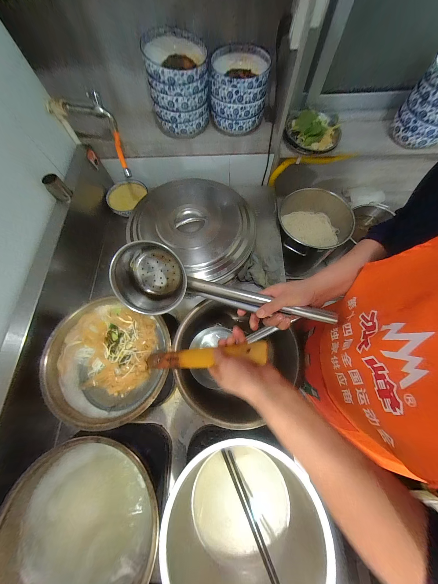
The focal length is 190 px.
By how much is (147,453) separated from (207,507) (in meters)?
0.20

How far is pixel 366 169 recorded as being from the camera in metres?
1.07

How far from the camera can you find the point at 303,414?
26.6cm

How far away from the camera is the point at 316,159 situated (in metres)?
0.80

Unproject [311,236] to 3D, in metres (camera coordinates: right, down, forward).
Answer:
(0.424, -0.253, 0.894)

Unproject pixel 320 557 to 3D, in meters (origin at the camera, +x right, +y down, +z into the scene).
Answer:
(0.226, 0.591, 0.434)

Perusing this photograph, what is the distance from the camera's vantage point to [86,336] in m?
0.55

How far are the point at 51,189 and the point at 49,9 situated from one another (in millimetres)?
586

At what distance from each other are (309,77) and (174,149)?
54.4 centimetres

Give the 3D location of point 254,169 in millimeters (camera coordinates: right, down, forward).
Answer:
(165, -568, 903)

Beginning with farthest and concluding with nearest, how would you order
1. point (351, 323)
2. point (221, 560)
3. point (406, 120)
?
point (406, 120) > point (221, 560) > point (351, 323)

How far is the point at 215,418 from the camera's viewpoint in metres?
0.45

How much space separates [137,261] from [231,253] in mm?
321

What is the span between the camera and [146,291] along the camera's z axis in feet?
1.56

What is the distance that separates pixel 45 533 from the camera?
419 millimetres

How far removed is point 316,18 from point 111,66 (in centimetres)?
71.5

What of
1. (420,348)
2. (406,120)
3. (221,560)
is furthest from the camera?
(406,120)

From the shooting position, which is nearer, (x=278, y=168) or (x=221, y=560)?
(x=221, y=560)

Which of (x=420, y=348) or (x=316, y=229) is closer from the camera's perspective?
(x=420, y=348)

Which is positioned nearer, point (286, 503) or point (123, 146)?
point (286, 503)

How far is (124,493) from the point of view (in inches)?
18.00

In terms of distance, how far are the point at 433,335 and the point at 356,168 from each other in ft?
4.11

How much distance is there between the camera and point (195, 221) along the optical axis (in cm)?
68.7
